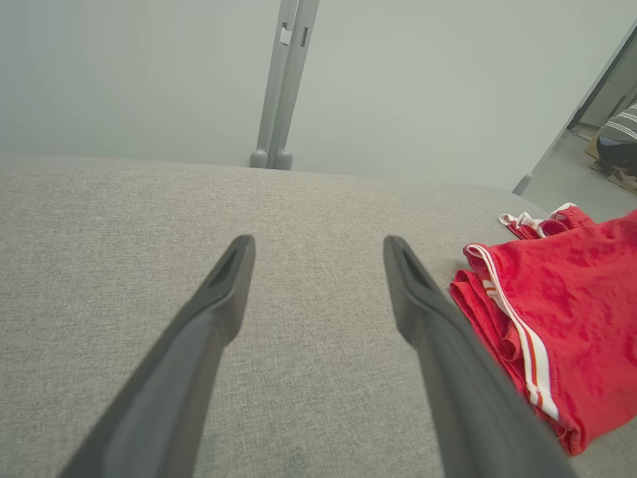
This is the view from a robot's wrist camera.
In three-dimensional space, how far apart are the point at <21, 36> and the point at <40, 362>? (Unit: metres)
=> Approximately 0.531 m
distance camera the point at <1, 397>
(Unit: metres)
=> Approximately 0.149 m
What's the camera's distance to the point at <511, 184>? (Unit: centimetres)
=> Approximately 116.8 cm
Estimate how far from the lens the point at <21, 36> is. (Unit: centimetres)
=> Approximately 43.0 cm
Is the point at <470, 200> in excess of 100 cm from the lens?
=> No
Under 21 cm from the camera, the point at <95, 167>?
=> No
